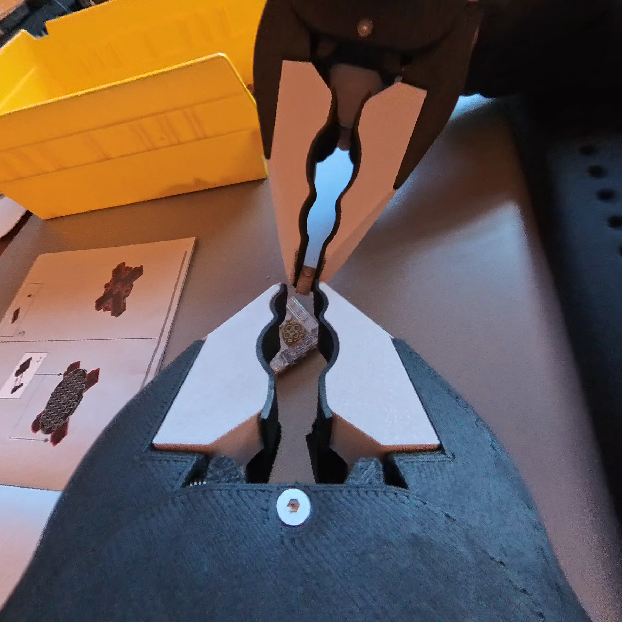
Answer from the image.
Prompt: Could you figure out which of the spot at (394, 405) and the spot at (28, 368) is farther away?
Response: That's the spot at (28, 368).

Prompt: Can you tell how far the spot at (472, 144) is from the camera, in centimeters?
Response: Around 25 cm.

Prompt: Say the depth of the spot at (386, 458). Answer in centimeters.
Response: That's 6 cm.

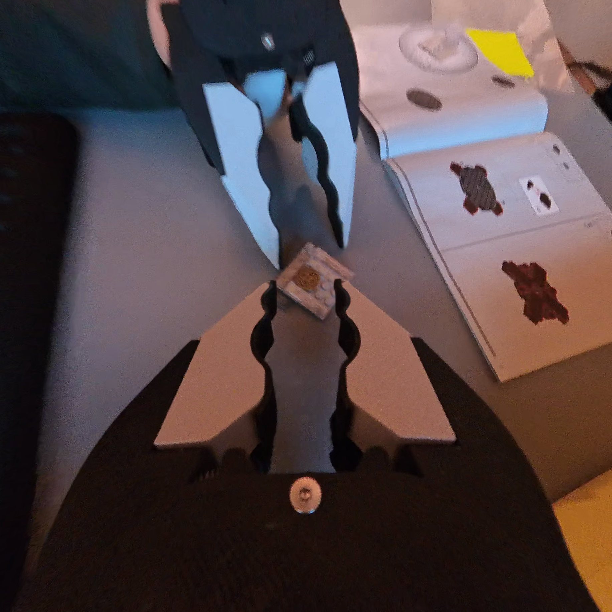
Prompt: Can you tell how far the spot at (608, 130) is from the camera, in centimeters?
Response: Around 27 cm.

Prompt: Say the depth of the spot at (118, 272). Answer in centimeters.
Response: That's 18 cm.

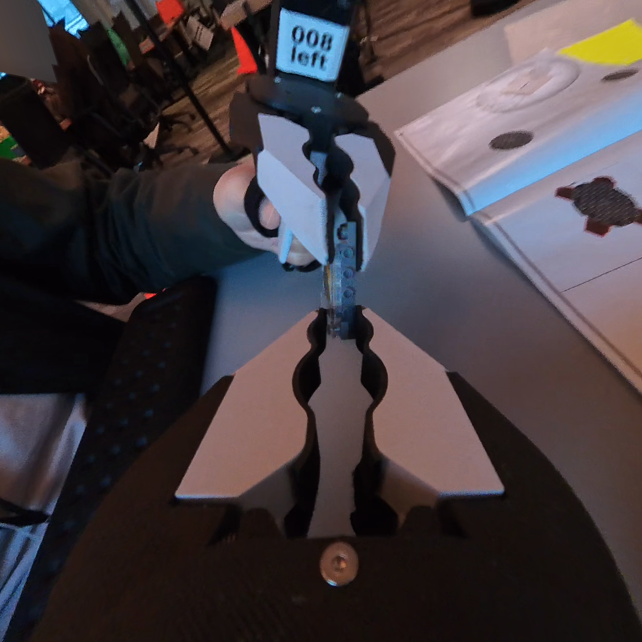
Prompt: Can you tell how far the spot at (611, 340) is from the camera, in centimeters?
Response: Around 15 cm.

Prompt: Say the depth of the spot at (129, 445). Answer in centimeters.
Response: That's 23 cm.

